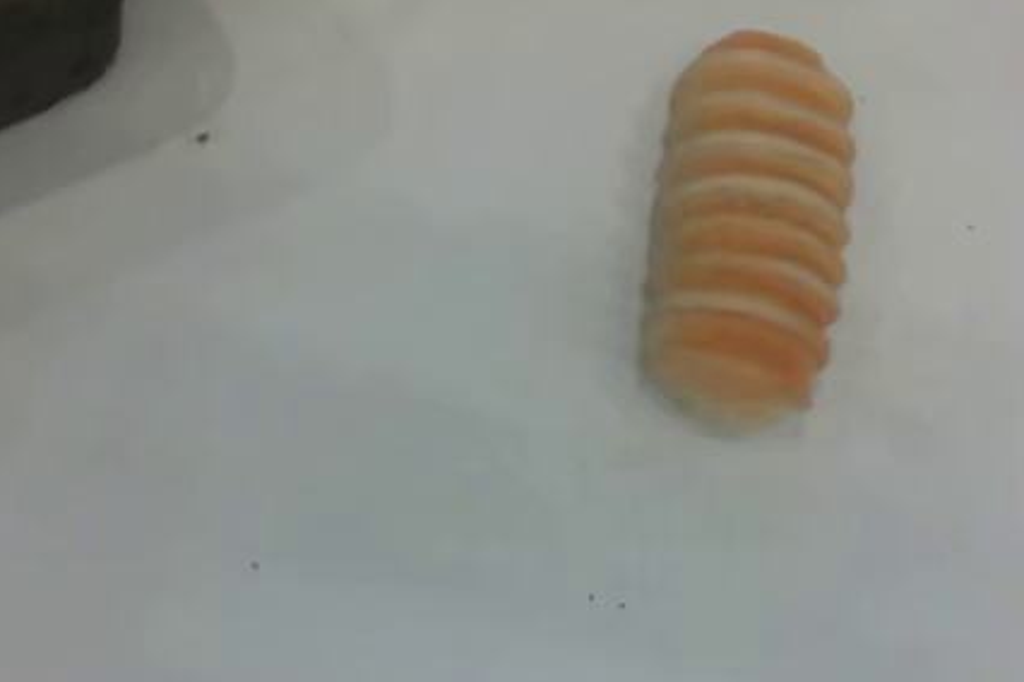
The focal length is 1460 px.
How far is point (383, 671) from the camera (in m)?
0.44
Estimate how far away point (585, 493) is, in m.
0.47
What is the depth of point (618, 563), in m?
0.46
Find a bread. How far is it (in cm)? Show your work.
Pixel: (753, 193)
Opposite edges: (654, 220), (847, 239)
Apparent span = sqrt((847 - 654)**2 + (239 - 220)**2) = 194 px
True span ~ 6.2 cm
Distance = focal length * true span / apparent span = 1460 * 6.2 / 194 = 46.7 cm
